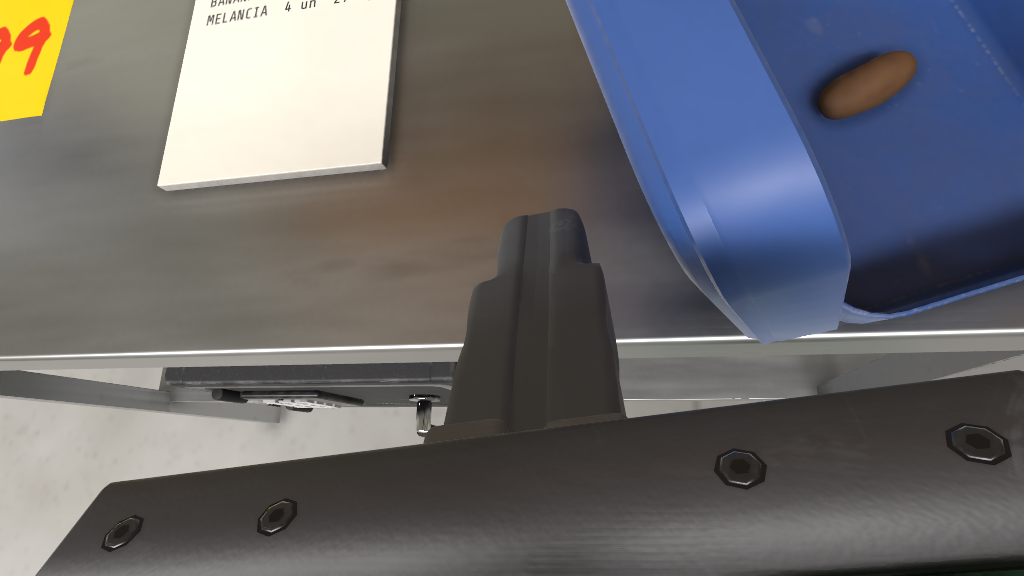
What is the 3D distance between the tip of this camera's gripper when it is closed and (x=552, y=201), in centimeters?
15.4

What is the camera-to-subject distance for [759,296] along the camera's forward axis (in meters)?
0.119

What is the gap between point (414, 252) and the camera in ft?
1.023

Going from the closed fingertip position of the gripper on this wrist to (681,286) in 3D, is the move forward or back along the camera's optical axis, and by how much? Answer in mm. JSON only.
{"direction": "forward", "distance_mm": 122}

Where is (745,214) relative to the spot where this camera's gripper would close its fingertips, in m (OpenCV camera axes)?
(0.033, -0.002, -0.048)

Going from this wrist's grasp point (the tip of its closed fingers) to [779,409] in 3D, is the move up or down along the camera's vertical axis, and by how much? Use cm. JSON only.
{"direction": "down", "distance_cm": 2.4}

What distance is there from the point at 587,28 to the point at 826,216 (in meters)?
0.065

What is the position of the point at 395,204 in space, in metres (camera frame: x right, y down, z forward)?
(-0.065, -0.047, 0.323)

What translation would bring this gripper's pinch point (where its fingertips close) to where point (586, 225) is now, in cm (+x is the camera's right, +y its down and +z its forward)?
(2.8, -2.1, 14.2)

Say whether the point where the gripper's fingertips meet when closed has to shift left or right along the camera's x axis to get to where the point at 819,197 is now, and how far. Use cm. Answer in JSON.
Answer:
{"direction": "right", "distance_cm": 4.3}

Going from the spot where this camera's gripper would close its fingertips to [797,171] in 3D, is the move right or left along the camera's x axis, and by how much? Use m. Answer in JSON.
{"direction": "right", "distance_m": 0.039}

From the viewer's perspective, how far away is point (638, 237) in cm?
28.6

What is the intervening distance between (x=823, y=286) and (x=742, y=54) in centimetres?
5.0

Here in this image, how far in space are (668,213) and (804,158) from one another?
0.025 meters

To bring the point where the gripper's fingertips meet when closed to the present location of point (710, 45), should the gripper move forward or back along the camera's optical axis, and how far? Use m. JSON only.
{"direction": "back", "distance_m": 0.044}

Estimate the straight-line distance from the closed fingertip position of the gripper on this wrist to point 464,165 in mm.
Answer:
181

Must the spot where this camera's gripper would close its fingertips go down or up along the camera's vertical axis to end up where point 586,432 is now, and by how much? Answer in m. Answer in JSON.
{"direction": "down", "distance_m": 0.027}

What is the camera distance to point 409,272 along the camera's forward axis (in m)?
0.309

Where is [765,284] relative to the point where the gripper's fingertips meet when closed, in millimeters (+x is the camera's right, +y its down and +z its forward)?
(40, 10, -39)

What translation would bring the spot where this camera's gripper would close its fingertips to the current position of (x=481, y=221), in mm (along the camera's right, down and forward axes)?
(-26, -24, 156)
